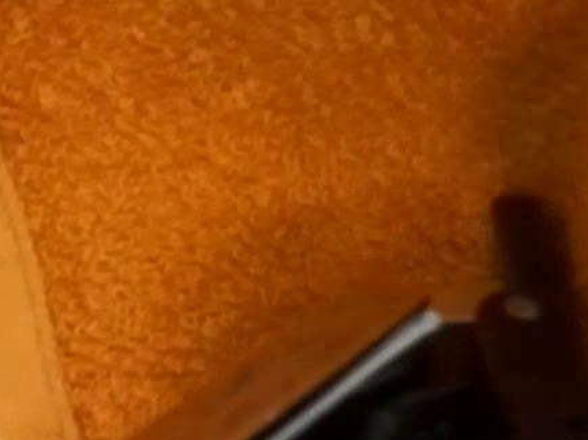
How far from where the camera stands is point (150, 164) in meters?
0.159

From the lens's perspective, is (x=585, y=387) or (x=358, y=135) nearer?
(x=585, y=387)

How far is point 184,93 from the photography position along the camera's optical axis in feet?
0.507

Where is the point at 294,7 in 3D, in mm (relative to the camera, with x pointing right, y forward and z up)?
(0, 149, 32)

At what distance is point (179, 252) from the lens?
166 millimetres

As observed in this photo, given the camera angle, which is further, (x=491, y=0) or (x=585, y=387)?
(x=491, y=0)

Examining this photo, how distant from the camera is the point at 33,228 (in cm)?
16.4

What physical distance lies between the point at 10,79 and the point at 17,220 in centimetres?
2.4

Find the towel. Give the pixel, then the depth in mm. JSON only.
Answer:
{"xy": [313, 15], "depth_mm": 149}

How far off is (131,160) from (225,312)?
0.031 meters

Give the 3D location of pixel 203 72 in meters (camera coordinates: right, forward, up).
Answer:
(-0.013, 0.153, 0.022)

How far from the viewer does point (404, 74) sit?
0.153 metres

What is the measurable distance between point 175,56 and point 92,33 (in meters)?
0.012

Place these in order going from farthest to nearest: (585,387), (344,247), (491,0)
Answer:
(344,247), (491,0), (585,387)

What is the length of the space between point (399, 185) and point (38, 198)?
0.056m

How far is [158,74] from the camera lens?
0.501 feet

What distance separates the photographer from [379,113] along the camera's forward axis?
0.512 feet

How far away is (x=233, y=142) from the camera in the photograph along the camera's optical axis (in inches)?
6.25
